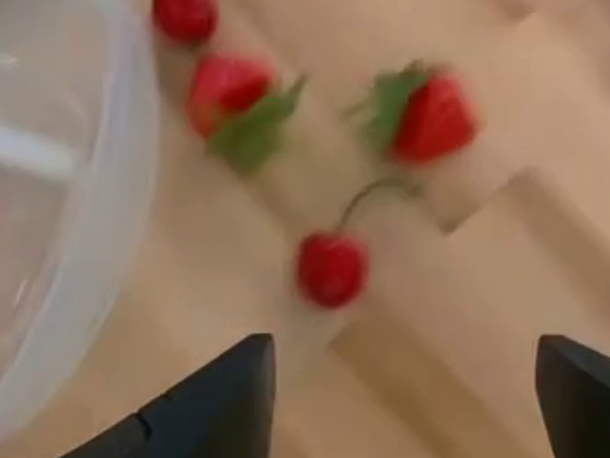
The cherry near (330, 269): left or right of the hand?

left

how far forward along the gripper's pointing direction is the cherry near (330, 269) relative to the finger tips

3.3 inches

